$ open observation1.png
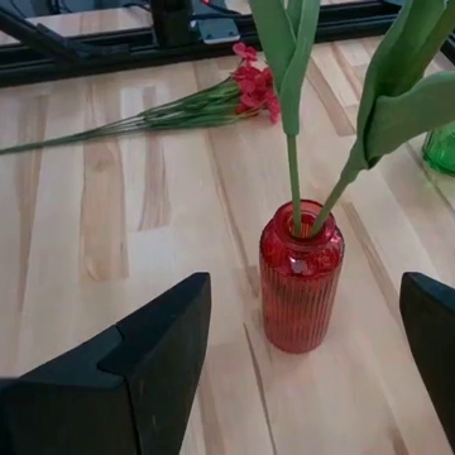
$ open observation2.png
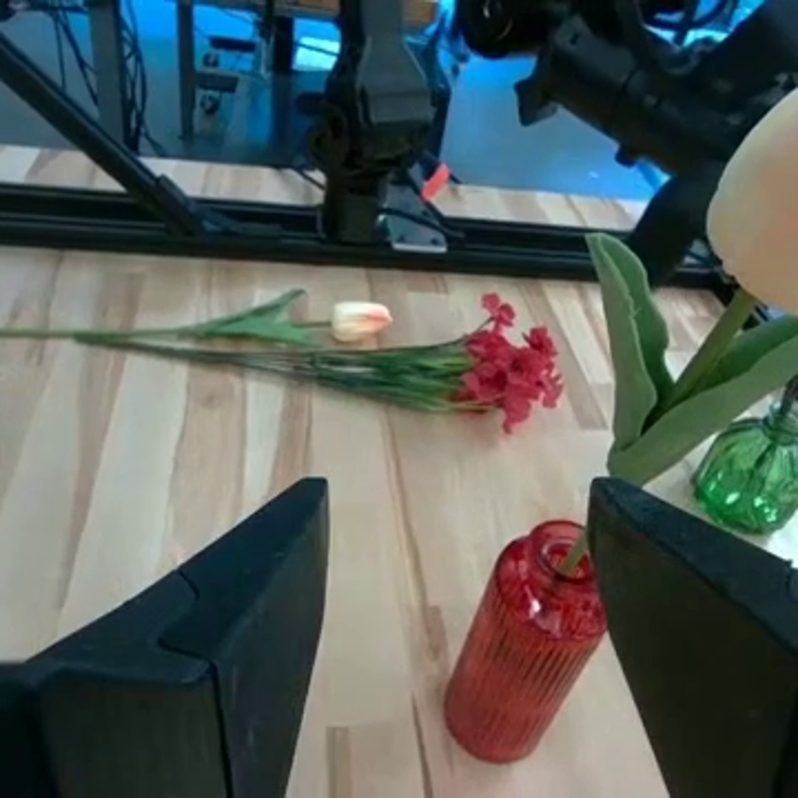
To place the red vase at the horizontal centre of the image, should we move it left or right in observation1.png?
Left
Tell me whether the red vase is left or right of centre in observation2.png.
Right
